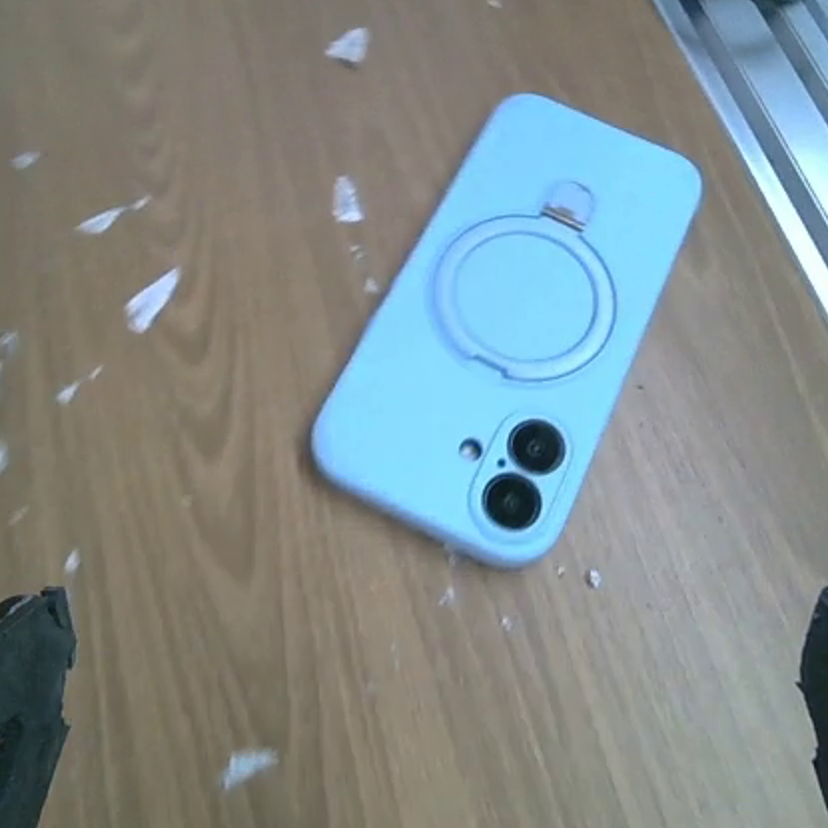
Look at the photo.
Operator: Sideways, where's the phone near (x=463, y=415) compared to the fingertips? (Unit: cm)
Robot: 0.9cm to the right
Operator: Given the gripper's current pointing direction, how far ahead of the fingertips is the phone near (x=463, y=415)?
A. 22.1cm
B. 12.3cm
C. 6.9cm
Robot: B
